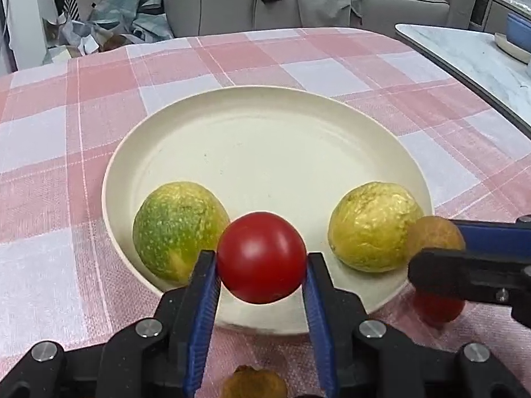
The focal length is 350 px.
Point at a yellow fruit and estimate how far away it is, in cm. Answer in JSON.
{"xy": [373, 227], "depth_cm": 15.5}
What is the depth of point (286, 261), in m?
0.107
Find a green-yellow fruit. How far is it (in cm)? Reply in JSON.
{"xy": [179, 230], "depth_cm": 14.2}
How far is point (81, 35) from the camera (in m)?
1.112
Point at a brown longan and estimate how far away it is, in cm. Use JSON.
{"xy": [436, 233], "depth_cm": 12.7}
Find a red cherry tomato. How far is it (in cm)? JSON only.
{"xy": [262, 255], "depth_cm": 10.6}
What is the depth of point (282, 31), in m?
0.446
